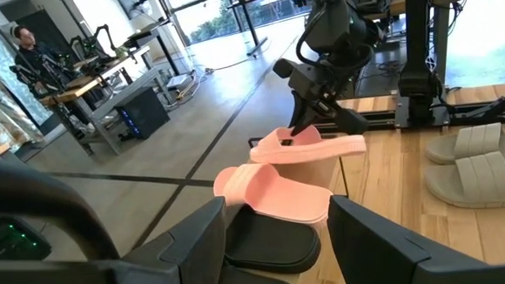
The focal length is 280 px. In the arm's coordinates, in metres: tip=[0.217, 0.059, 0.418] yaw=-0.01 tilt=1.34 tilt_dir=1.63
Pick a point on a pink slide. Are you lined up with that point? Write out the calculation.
Pink slide: at (342, 146)
Going straight down, the gripper lands: below the picture
Gap right in the picture: about 0.075 m
Gap up in the picture: about 0.271 m
Picture right, in the arm's axes = (cos(yaw), sin(yaw)) = (cos(-0.01), sin(-0.01)) = (1.000, -0.010)
Picture up, in the arm's axes = (-sin(yaw), cos(yaw)) = (0.010, 1.000)
Move = gap right * picture right + gap up * picture up = 0.075 * (1.000, -0.010) + 0.271 * (0.010, 1.000) = (0.078, 0.270) m
Goal = tip + move = (0.217, 0.059) + (0.078, 0.270) = (0.295, 0.329) m
Length of the move = sqrt(0.078^2 + 0.270^2) = 0.281 m
Lined up (within 0.02 m)? 0.281 >= 0.02, so no
